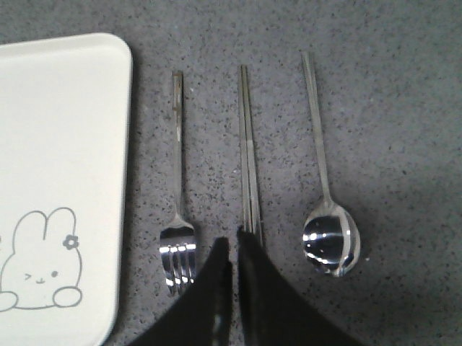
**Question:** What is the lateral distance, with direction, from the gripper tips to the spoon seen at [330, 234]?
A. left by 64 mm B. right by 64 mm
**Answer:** B

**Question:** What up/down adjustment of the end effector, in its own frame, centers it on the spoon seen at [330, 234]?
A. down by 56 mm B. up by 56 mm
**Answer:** A

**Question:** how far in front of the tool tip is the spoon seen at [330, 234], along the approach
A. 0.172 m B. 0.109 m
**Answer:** B

